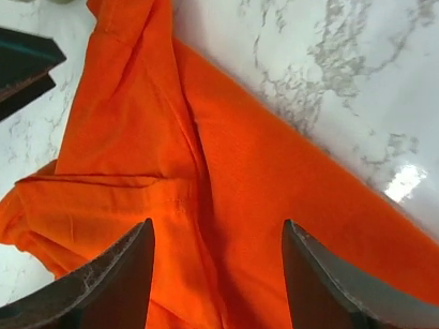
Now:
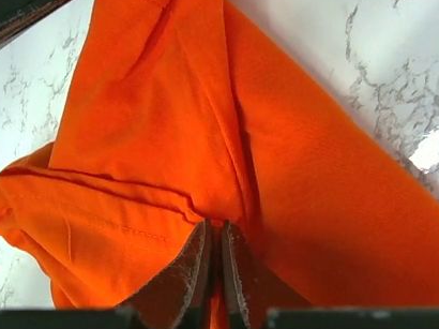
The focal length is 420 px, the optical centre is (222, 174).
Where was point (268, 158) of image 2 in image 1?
[209, 135]
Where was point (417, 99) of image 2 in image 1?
[297, 86]
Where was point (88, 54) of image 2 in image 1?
[84, 83]
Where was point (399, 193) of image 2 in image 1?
[289, 142]
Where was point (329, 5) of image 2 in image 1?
[243, 37]
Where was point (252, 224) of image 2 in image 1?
[203, 184]
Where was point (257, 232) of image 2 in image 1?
[207, 189]
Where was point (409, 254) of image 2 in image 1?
[297, 178]
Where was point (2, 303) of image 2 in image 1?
hidden
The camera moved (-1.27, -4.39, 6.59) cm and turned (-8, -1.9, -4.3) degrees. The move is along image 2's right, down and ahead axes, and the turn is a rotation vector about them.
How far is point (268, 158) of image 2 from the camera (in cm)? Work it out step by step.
Same point in image 1: (209, 135)
Lens distortion: small
Corrected for the turn = (209, 135) rotated by (8, 1.9, 4.3) degrees = (228, 74)
Parallax in y = 74 - 158 = -84 px
Pixels from centre = 74 - 174 = -100 px
Depth = (focal length × move down - pixels from centre × move ahead) / parallax = (420 × (-4.39) - (-100) × 6.59) / (-84) = (-1843.8 - (-659)) / (-84) = -1184.8 / (-84) = 14.1 cm
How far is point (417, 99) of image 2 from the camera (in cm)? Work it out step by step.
Same point in image 1: (297, 86)
Lens distortion: small
Corrected for the turn = (297, 86) rotated by (8, 1.9, 4.3) degrees = (324, 29)
Parallax in x = 324 - 417 = -93 px
Pixels from centre = 324 - 222 = 102 px
Depth = (focal length × move right - pixels from centre × move ahead) / parallax = (420 × (-1.27) - 102 × 6.59) / (-93) = (-533.4 - 672.18) / (-93) = -1205.58 / (-93) = 13.0 cm
